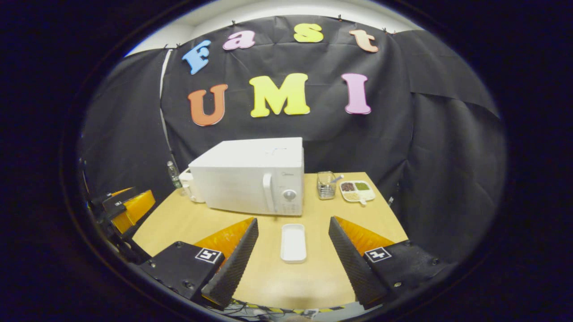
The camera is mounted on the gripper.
> Please report the distance between the lens and the point at <191, 129>. Give it in centimetres. Leave out the unit.
84.6
> The point at <271, 199> and the point at <309, 260>: which is further from the camera?
point at <271, 199>
> I'm trying to figure out if the point at <362, 106> or the point at <210, 232> is closer to the camera. Which?
point at <210, 232>
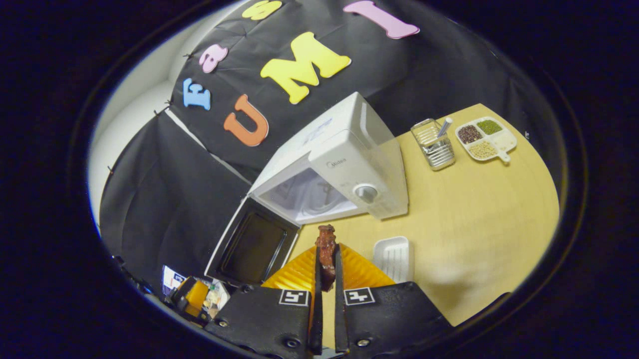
> Please report the distance between the lens and the point at <233, 144>. Give it in centimetres. Leave out the unit.
93.5
> The point at <224, 258> and the point at <325, 159>: which is further from the camera?
point at <224, 258>
> I'm trying to figure out if the point at <327, 278> or the point at <315, 155> is closer to the camera. Which?
point at <327, 278>
